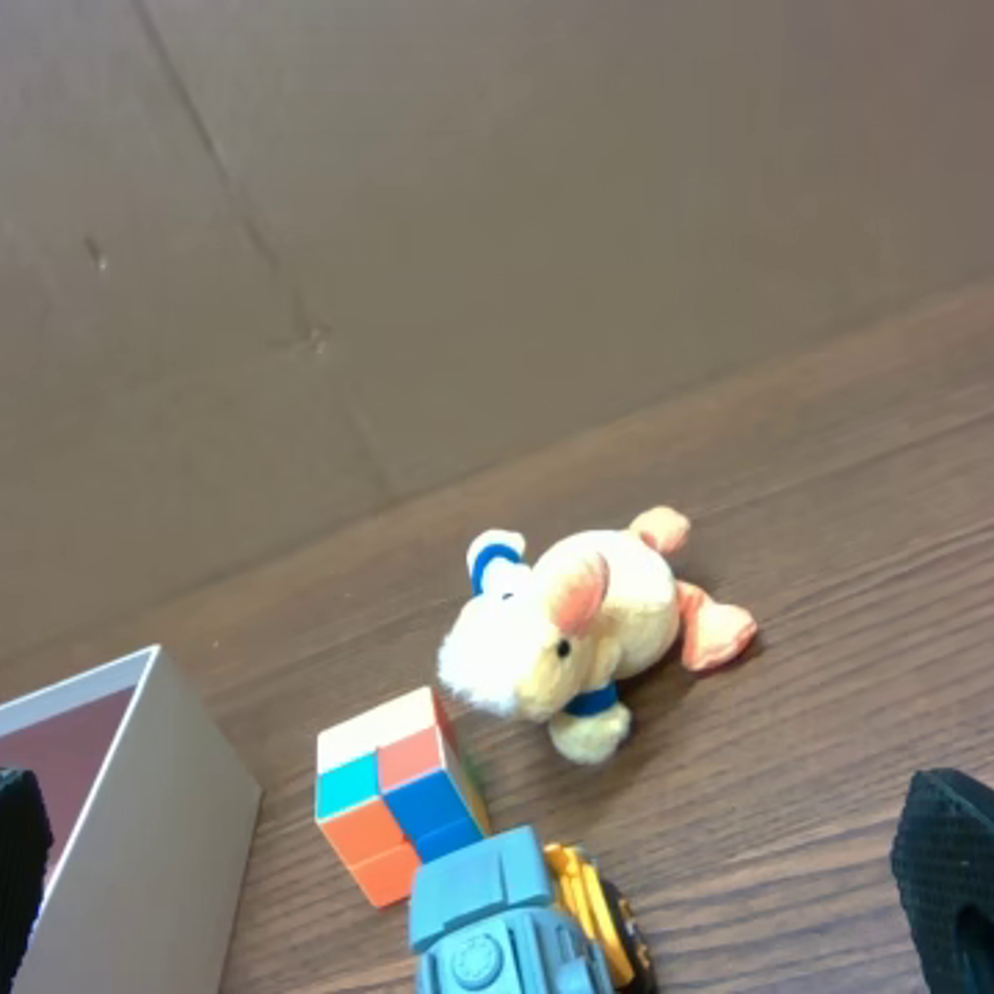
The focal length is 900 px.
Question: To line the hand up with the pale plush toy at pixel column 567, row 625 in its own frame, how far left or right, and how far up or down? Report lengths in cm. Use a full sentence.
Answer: It's 3.7 cm right and 10.3 cm down.

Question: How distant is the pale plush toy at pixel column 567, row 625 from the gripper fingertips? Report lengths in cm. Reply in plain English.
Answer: Distance from the fingertips to the pale plush toy at pixel column 567, row 625: 22.6 cm.

